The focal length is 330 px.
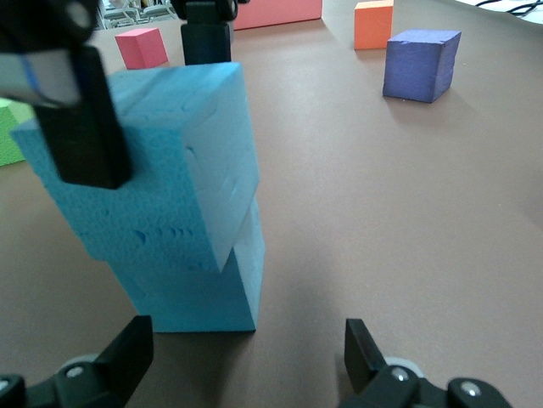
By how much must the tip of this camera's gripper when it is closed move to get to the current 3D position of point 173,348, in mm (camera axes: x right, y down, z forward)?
(-42, 16, 8)

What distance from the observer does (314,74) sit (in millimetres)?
494

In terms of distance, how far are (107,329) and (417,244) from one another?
7.63 inches

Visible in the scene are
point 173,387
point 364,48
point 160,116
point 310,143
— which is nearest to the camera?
point 160,116

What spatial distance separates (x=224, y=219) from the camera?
12.6 cm

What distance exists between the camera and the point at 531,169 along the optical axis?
0.26 m

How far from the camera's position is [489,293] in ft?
0.57

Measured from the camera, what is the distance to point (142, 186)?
0.343 feet

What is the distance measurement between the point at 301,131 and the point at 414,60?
14.5 cm

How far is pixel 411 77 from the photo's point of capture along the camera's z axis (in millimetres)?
364

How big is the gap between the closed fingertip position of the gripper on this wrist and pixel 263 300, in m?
0.03

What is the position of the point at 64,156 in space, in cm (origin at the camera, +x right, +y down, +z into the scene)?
(-6.0, -1.4, 9.4)

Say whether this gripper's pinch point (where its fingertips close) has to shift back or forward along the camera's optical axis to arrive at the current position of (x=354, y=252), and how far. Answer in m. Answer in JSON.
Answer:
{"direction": "forward", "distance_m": 0.046}

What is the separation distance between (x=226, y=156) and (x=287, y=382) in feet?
0.35

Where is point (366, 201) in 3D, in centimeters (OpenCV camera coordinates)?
(7.0, -0.3, 24.8)

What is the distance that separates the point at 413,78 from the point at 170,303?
0.35 m

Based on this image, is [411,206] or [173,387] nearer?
[173,387]

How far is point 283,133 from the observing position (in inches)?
13.83

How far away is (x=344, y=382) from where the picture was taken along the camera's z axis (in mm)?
149

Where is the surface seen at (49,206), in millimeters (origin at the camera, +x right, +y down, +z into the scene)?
(-202, 1, 294)

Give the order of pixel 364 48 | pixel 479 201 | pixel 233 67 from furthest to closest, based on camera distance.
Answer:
pixel 364 48, pixel 479 201, pixel 233 67

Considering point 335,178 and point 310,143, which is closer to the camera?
point 335,178

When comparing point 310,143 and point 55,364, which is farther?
point 310,143

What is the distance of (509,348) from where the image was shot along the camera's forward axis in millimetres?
152

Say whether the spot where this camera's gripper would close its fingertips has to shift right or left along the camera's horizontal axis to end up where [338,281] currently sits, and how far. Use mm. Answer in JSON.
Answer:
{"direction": "right", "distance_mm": 49}

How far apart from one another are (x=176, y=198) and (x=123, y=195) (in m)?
0.02

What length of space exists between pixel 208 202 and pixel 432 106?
0.34 meters
